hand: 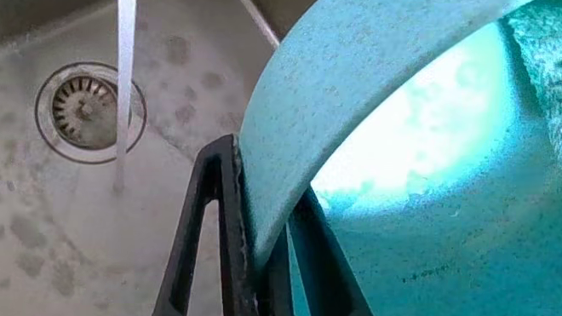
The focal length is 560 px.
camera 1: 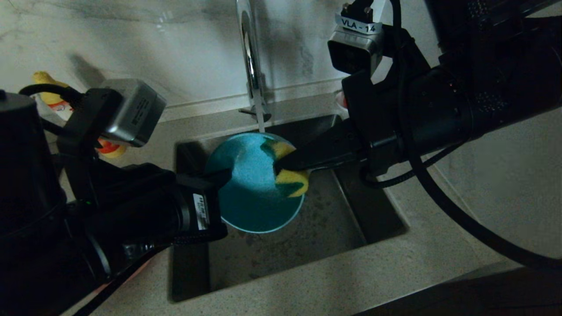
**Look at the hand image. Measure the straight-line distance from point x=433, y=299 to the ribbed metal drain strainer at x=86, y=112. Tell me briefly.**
About 47.9 cm, straight-line.

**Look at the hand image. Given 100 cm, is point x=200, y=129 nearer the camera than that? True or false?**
True

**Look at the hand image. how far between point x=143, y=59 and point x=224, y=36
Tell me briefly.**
It comes to 10.2 cm.

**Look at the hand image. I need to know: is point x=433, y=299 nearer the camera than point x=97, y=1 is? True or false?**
True

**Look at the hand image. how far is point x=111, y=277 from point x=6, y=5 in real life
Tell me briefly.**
My estimate is 28.9 cm.

